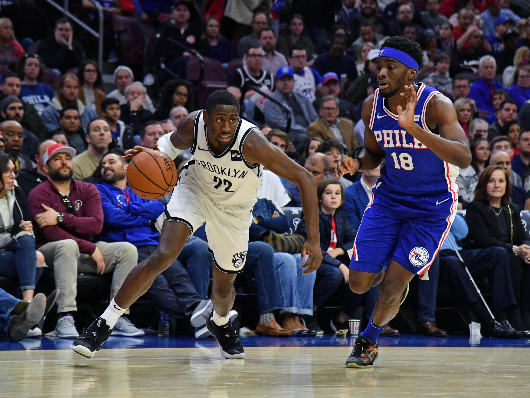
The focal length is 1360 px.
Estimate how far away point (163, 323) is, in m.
12.60
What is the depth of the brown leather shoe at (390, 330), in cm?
1341.4
